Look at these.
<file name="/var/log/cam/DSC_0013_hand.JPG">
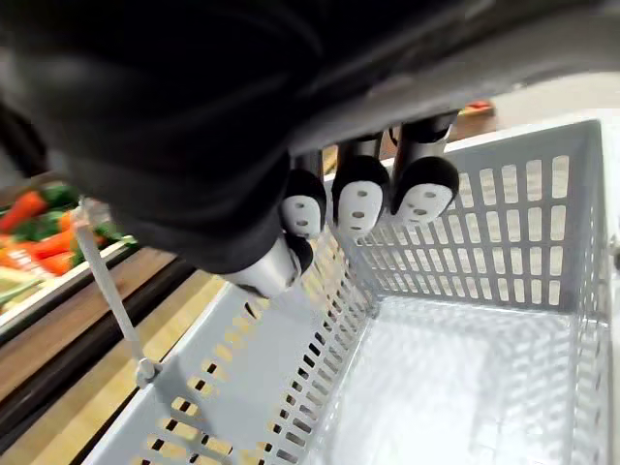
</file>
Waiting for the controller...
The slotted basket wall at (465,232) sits 26 centimetres from the camera.
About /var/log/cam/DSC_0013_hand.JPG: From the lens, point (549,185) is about 20 centimetres away.
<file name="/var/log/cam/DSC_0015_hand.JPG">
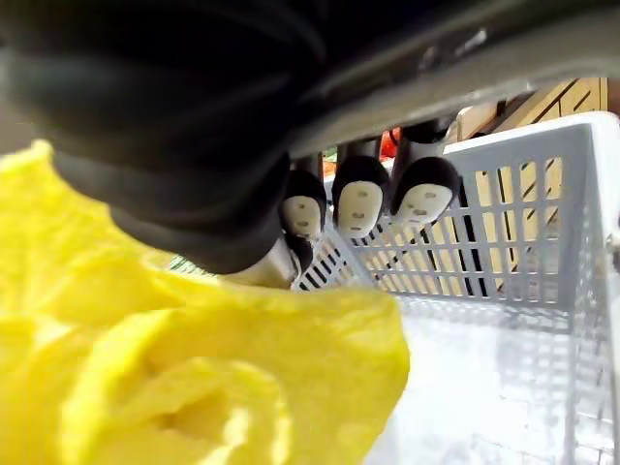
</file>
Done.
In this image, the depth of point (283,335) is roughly 13 centimetres.
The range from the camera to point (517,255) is 26 centimetres.
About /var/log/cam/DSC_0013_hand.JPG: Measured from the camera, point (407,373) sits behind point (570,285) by 6 centimetres.
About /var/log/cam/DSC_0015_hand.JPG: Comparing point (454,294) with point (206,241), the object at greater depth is point (454,294).
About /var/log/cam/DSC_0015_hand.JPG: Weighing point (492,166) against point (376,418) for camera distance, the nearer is point (376,418).
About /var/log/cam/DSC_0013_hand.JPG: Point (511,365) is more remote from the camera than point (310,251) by 13 centimetres.
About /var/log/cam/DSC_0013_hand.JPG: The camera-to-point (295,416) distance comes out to 28 centimetres.
